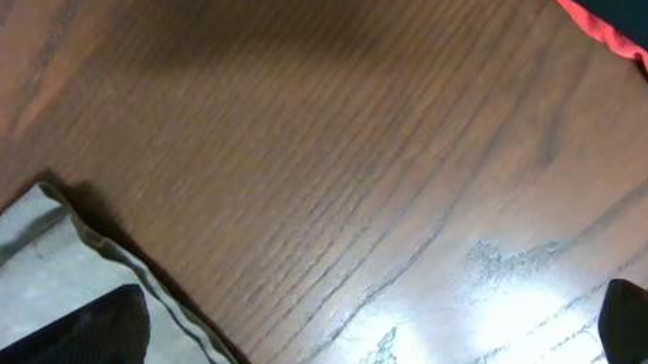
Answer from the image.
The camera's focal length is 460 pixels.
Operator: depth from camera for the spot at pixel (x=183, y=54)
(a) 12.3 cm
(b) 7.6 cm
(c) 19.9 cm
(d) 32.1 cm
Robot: c
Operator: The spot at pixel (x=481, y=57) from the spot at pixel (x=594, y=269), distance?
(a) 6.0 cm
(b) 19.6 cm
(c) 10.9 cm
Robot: c
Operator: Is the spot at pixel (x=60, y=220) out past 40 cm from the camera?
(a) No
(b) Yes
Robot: a
